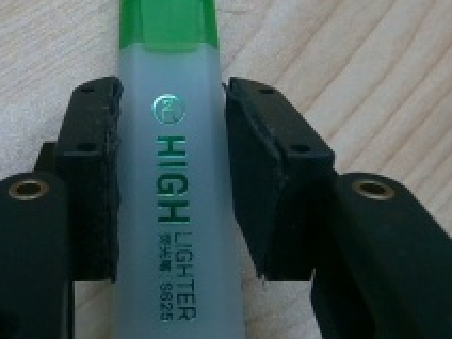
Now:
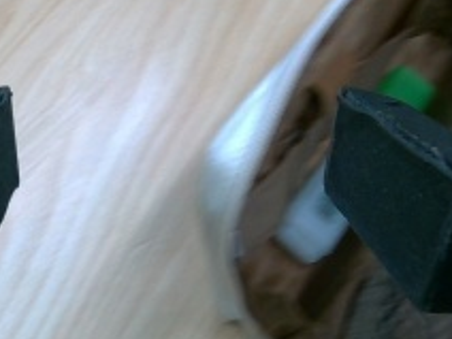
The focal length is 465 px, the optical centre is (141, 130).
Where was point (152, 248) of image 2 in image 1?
out of view
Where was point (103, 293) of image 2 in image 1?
[439, 130]
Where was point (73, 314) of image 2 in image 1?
[381, 146]
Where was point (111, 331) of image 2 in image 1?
[450, 196]
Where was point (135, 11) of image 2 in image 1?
out of view
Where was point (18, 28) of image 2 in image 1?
out of view
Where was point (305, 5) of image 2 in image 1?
out of view
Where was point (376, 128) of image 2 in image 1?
on the gripper
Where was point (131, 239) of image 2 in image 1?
out of view
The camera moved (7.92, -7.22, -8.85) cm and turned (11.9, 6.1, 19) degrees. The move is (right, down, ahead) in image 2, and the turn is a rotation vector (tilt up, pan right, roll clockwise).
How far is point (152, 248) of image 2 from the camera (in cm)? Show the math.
In image 1: out of view, so can't triangulate
Depth by eye ~ 22.1 cm
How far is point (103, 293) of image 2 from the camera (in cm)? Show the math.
In image 1: (439, 130)
Lens distortion: small
With the camera's turn undone = (439, 130) rotated by (-11.9, -6.1, -19) degrees = (374, 139)
Disparity in x = 374 - 103 = 271 px
Pixels from centre = 374 - 141 = 233 px
Depth = (focal length * move right - pixels from centre * move ahead) / disparity = (465 * 7.92 - 233 * (-8.85)) / 271 = (3682.8 - (-2062.05)) / 271 = 5744.85 / 271 = 21.2 cm
